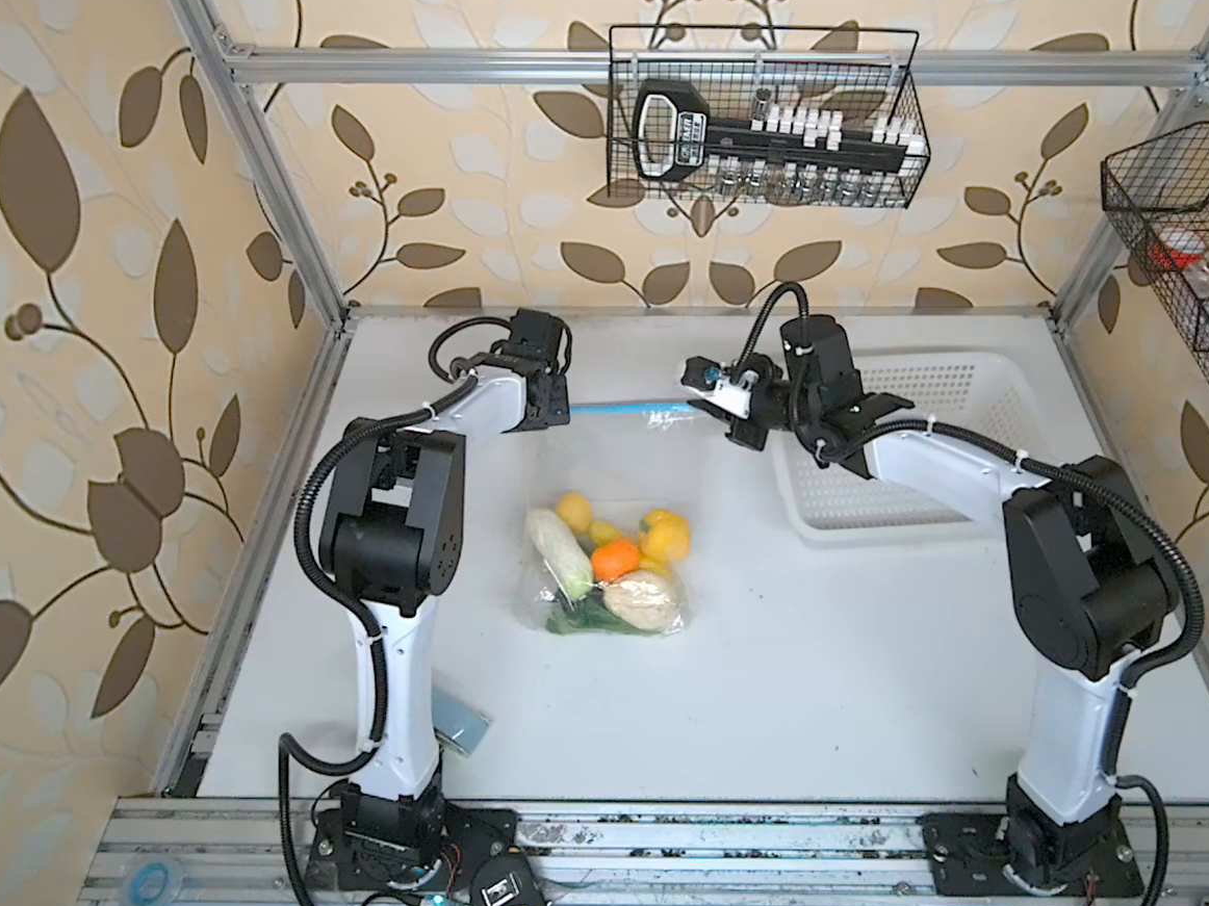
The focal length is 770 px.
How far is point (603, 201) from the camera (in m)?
1.103
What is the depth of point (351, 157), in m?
1.051
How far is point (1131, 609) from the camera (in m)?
0.523
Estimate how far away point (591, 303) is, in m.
1.246
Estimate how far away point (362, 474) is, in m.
0.581
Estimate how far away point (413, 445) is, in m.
0.608
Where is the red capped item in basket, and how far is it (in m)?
(1184, 248), 0.822 m
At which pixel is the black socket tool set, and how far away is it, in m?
(677, 135), 0.856 m
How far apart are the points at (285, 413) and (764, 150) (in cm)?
79.1
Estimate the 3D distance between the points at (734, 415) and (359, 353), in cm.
66.8
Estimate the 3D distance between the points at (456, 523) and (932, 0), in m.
0.787
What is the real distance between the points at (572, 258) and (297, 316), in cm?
43.1
